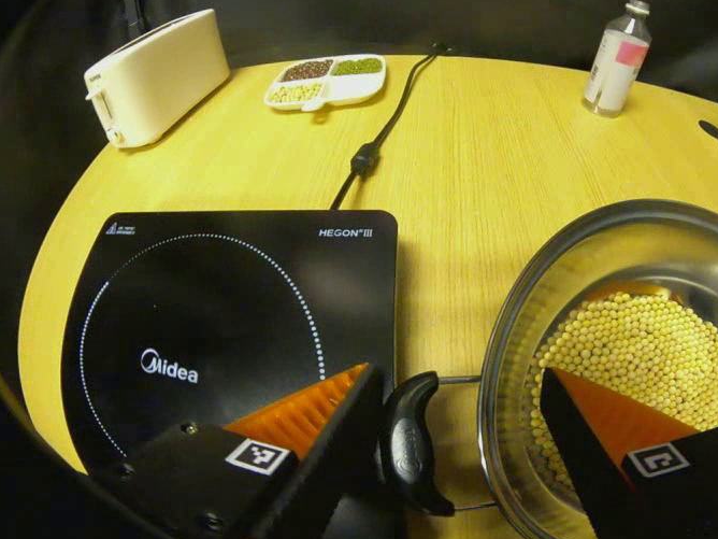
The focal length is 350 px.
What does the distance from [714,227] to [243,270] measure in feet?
0.997

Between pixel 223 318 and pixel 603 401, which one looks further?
pixel 223 318

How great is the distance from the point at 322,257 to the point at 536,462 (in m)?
0.174

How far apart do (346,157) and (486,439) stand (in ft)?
0.959

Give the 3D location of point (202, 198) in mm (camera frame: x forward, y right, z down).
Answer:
(320, -164, -73)

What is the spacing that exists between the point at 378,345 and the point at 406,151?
229mm

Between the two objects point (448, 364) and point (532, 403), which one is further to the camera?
point (448, 364)

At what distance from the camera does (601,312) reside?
0.589 feet

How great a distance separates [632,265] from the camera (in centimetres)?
17.4

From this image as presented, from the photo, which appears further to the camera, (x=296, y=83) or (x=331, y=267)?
(x=296, y=83)

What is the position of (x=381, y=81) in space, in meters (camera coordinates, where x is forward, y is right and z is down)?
(0.375, 0.012, -0.265)

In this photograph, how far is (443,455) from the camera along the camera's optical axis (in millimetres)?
174

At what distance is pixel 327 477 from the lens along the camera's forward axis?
0.090 m

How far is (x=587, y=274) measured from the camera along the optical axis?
0.176 metres

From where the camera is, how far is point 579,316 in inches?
7.16

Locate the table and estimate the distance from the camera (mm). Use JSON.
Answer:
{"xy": [474, 161], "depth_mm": 294}

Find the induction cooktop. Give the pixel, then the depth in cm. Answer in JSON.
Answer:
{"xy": [227, 317], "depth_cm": 18.3}

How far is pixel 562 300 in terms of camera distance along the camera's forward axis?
178 millimetres

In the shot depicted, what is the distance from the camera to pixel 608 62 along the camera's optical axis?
24.9 centimetres

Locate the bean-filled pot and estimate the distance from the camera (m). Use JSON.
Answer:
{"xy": [651, 366], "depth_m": 0.156}
